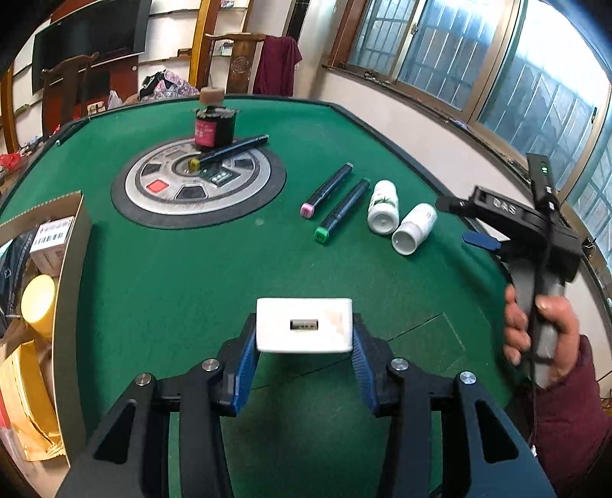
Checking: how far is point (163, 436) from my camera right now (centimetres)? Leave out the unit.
5.0
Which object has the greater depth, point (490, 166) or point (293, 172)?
point (490, 166)
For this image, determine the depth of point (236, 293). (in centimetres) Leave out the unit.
16.5
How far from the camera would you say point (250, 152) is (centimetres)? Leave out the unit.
30.4
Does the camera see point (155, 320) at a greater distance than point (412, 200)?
No.
